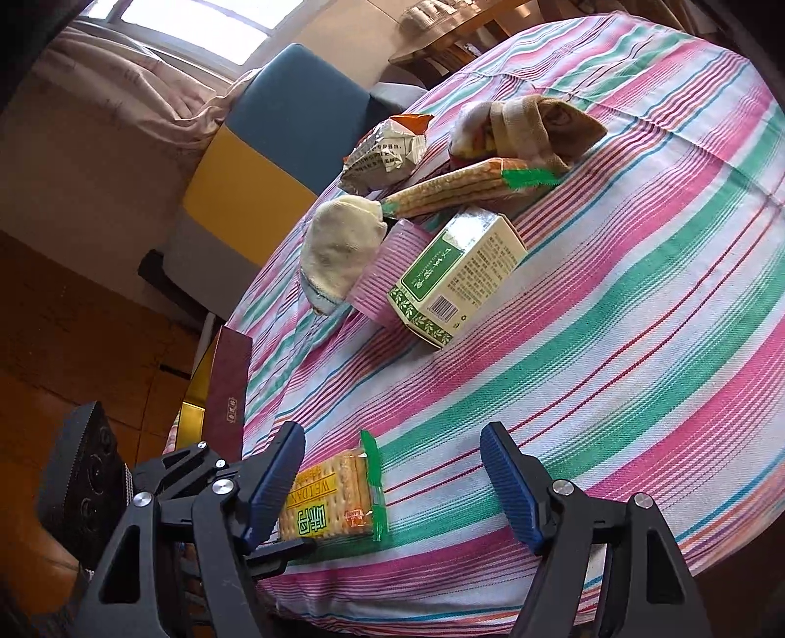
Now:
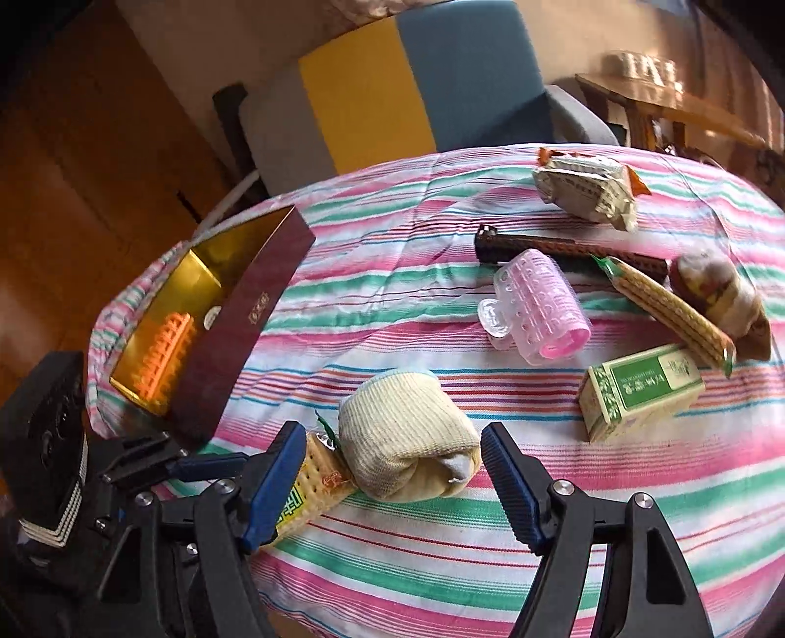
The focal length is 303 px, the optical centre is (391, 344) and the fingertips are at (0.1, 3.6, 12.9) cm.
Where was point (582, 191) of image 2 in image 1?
[370, 168]
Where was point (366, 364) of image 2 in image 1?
[296, 402]
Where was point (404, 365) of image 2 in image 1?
[315, 386]
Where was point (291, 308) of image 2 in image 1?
[253, 397]
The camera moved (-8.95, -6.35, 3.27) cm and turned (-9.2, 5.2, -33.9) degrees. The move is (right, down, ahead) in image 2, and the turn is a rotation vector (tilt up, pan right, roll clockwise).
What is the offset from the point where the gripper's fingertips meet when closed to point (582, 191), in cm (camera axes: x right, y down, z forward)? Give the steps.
Match in image 1: (370, 168)
Lens distortion: too large to triangulate
Depth ≈ 18.7 cm
Right of the camera ≈ 15.5 cm
Down from the camera ≈ -12.5 cm
Offset = (right, down, depth) − fingertips = (15.5, -12.5, 18.7) − (0.1, 3.6, 12.9) = (15.4, -16.1, 5.8) cm
If I closed now, would that point be between the fingertips? no
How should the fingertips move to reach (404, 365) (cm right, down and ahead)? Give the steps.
Match in image 1: (315, 386)
Lens distortion: small
Without the rotation = (315, 386) rotated by (9.2, -5.2, 33.9) degrees = (290, 281)
Parallax in x = 290 − 404 = -114 px
Pixels from centre = 290 − 391 = -101 px
Depth = (focal length × move right − pixels from centre × move ahead) / parallax = (303 × (-8.95) − (-101) × 3.27) / (-114) = (-2711.85 − (-330.27)) / (-114) = -2381.58 / (-114) = 20.9 cm
Right of the camera = (x − centre x) × depth / focal length = (404 − 391) × 20.9 / 303 = 0.9 cm
Down from the camera = (y − centre y) × depth / focal length = (365 − 344) × 20.9 / 303 = 1.4 cm
Offset = (right, down, depth) − fingertips = (0.9, 1.4, 20.9) − (0.1, 3.6, 12.9) = (0.8, -2.2, 8.0) cm
If I closed now, would that point be between the fingertips? no
